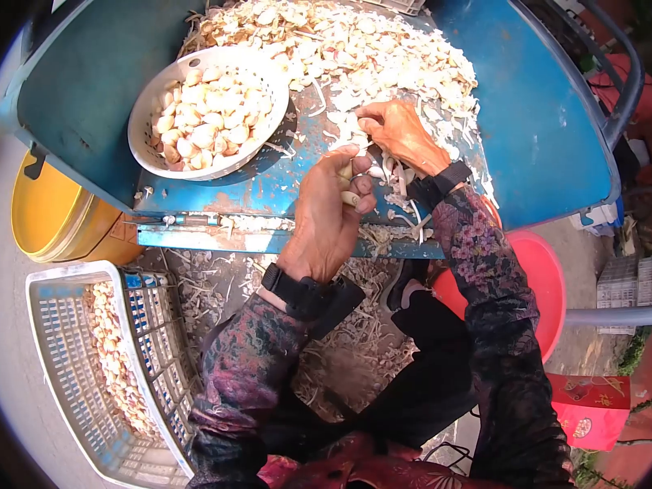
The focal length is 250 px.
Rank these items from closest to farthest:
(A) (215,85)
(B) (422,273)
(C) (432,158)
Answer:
1. (C) (432,158)
2. (A) (215,85)
3. (B) (422,273)

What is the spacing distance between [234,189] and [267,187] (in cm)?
4.4

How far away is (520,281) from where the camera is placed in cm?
21.4

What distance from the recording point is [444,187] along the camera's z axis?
0.240 m

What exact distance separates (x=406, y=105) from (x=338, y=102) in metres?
0.130

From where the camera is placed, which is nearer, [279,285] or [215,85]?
[279,285]

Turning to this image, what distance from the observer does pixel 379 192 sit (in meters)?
0.349

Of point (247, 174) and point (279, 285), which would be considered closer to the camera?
point (279, 285)

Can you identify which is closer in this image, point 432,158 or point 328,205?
point 328,205

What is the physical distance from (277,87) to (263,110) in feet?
0.131

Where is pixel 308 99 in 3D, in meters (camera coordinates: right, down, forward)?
(-0.031, -0.232, 0.354)

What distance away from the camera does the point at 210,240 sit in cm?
30.7

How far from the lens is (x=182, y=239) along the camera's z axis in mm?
300

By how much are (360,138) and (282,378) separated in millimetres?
331

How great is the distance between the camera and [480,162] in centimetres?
40.5

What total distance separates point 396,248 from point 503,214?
0.763ft

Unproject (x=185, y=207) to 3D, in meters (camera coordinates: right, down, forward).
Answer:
(-0.186, -0.047, 0.290)

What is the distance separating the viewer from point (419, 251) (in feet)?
1.206

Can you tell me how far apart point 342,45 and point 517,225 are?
0.444 metres

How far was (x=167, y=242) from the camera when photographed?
0.293 m

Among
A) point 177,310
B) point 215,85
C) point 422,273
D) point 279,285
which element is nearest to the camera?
point 279,285

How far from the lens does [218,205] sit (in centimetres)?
29.9

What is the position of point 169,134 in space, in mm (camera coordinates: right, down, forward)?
(-207, -139, 257)
